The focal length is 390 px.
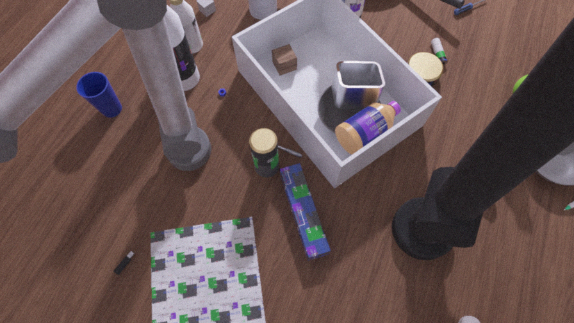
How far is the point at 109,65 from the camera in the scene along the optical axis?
0.960 m

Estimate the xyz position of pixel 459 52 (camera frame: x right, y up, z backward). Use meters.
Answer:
(0.432, 0.273, -0.968)

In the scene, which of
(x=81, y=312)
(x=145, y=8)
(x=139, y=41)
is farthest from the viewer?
(x=81, y=312)

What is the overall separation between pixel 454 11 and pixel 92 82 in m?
0.909

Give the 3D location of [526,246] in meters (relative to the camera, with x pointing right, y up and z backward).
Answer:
(0.482, -0.171, -0.776)

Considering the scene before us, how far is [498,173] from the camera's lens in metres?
0.438

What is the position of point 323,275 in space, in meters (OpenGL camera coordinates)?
(0.072, -0.224, -0.756)

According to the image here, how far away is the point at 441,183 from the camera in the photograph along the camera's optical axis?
0.625 metres

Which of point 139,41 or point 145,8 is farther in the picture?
point 139,41

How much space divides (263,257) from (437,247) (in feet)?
1.109

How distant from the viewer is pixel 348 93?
0.797m

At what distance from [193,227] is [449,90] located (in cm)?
67.2

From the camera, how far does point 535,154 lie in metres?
0.383

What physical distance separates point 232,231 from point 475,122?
1.975 ft

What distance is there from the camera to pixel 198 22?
1013 mm

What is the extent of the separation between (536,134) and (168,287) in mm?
662

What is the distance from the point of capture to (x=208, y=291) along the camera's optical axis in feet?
2.445

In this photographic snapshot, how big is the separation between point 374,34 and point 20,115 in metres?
0.673

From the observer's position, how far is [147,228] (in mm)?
795

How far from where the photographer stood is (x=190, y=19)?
2.893 ft

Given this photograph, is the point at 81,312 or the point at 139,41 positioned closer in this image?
the point at 139,41

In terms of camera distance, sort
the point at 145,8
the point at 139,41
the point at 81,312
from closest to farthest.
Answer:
the point at 145,8 → the point at 139,41 → the point at 81,312
